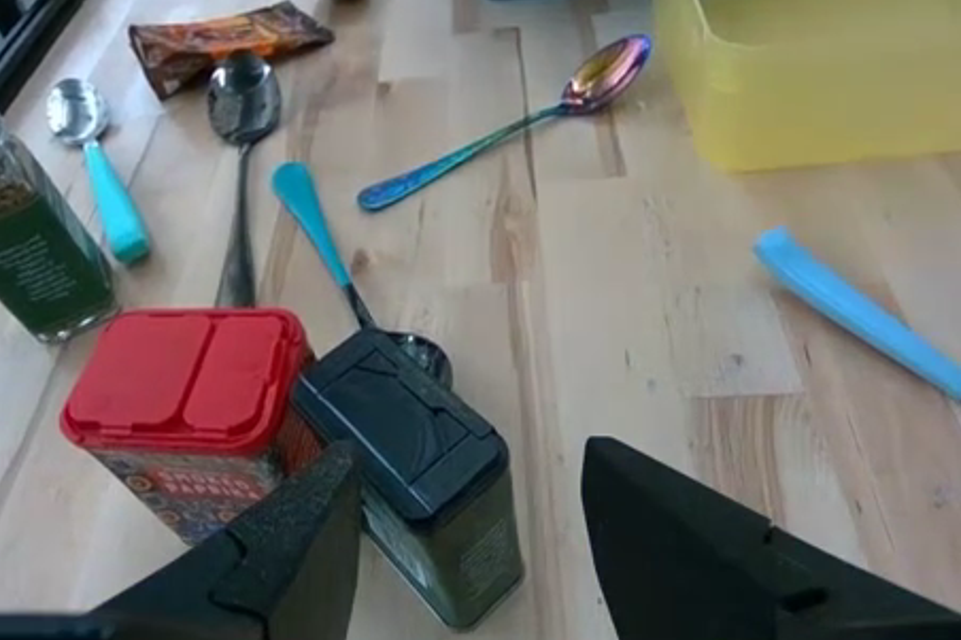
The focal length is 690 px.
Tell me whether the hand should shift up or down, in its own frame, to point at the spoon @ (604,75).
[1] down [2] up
2
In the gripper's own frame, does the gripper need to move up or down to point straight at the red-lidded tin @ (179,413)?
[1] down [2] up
1
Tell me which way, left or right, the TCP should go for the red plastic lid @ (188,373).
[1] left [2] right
1
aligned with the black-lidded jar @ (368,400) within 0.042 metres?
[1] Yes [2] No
1
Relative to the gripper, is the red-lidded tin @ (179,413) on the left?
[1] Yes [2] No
1
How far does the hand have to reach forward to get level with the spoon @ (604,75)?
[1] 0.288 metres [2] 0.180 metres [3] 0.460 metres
1
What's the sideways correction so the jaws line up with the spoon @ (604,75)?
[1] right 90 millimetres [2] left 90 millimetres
1
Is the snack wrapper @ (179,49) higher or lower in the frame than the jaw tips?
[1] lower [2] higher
2
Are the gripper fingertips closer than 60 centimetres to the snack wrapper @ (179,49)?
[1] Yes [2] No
1
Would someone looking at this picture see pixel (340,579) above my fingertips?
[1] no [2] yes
1
